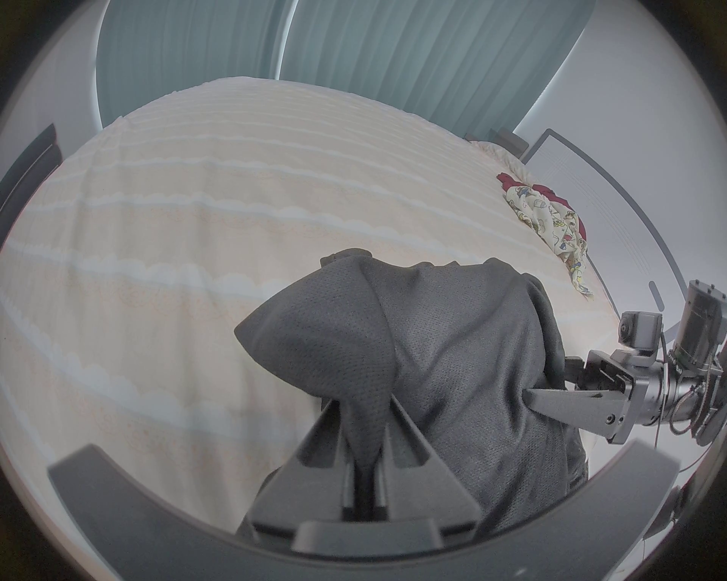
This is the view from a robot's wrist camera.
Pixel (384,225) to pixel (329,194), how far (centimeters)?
6.3 cm

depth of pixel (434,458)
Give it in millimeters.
47 mm

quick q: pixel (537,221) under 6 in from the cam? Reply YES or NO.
NO

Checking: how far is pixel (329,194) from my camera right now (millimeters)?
184 mm

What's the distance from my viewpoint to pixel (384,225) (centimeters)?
18.5 cm

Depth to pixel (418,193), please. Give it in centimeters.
25.1 cm

